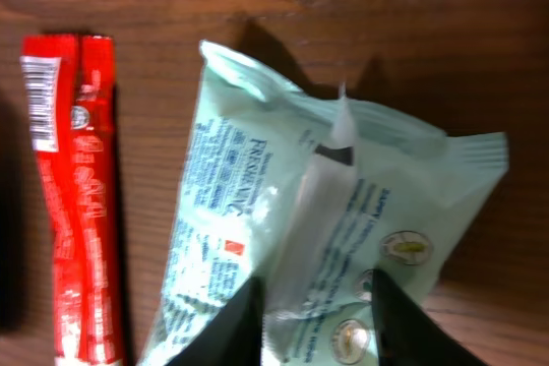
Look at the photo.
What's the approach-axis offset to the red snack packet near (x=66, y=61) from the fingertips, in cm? around 4.5 cm
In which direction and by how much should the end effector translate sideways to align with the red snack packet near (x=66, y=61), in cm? left by 8.3 cm
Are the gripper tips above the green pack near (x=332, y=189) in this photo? no
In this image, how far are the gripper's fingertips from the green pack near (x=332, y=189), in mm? around 37 mm
